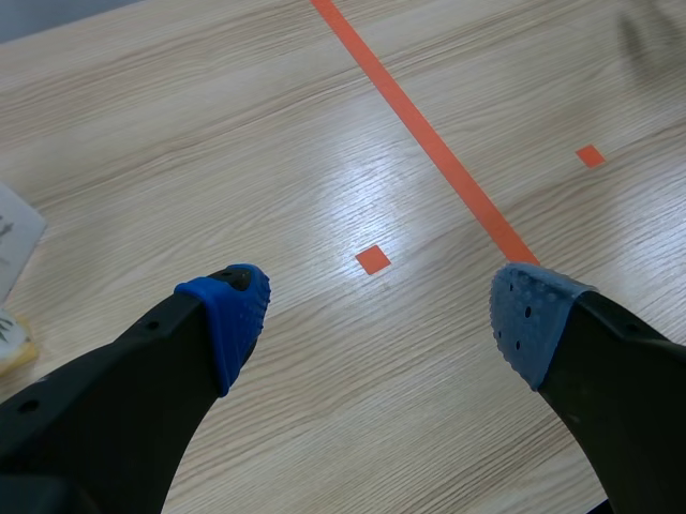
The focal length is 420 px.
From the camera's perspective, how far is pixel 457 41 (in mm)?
427

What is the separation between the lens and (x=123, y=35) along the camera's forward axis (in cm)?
43.2

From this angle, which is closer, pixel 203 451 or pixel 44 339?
pixel 203 451

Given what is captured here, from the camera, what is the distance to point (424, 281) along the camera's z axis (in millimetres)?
316

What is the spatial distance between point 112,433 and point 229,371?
0.133ft

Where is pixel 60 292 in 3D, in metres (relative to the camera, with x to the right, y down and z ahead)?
(-0.215, 0.021, 0.314)

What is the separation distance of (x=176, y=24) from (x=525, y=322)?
0.482 m

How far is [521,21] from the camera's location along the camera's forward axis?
439 mm

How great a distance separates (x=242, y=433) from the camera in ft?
0.895

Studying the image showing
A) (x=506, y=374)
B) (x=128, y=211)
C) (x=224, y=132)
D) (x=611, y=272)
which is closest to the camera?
(x=506, y=374)

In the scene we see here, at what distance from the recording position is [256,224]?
33.7cm

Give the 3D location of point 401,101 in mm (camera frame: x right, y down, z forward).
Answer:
(51, -154, 392)

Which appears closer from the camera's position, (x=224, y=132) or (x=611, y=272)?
(x=611, y=272)

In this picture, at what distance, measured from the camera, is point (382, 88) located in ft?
1.309

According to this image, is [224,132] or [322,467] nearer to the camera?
[322,467]

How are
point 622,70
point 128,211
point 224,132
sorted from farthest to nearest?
point 622,70
point 224,132
point 128,211

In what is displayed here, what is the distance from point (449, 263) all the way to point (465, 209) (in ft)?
0.171

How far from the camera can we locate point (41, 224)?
0.333 meters

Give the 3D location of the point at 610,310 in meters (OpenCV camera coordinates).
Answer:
(0.055, 0.009, 0.087)

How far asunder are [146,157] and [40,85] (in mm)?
151

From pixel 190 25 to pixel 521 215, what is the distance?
1.262ft

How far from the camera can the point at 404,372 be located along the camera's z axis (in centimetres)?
28.8

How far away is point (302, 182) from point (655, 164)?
0.305 m
